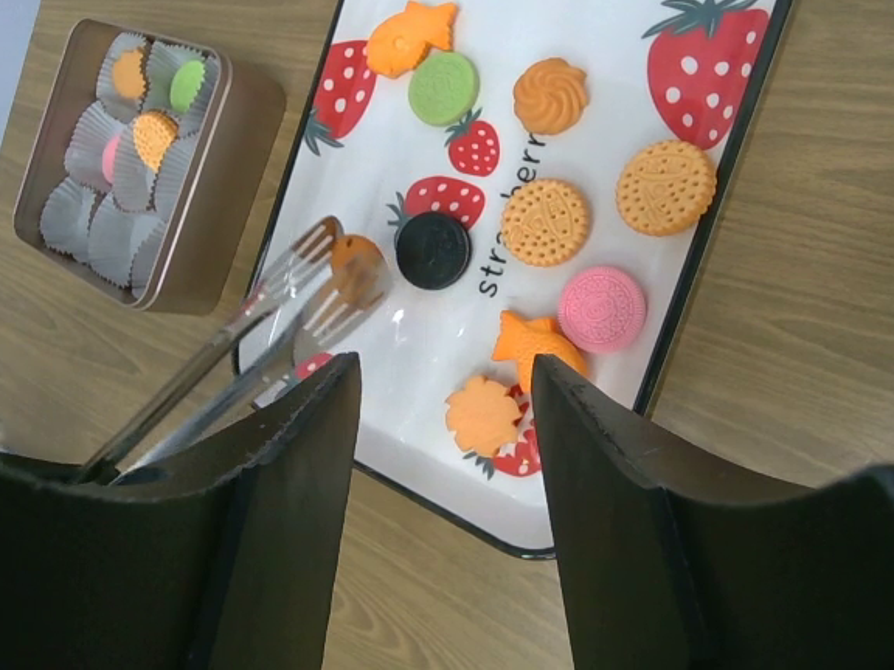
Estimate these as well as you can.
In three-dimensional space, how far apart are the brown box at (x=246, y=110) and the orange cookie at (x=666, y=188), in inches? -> Estimated: 11 in.
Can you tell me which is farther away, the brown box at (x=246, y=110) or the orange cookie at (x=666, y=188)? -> The brown box is further away.
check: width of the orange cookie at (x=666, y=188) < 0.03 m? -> no
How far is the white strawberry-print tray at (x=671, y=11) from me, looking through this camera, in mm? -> Close to 309 mm.
